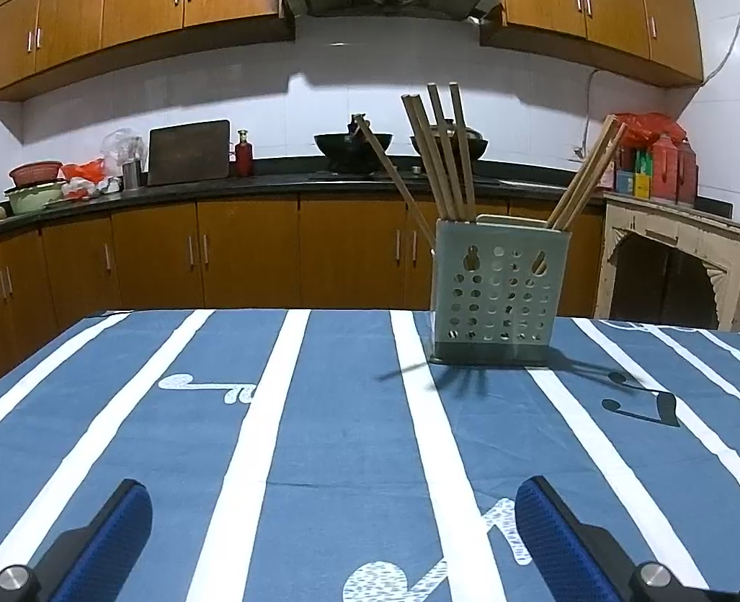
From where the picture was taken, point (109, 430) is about 30.0 cm away.
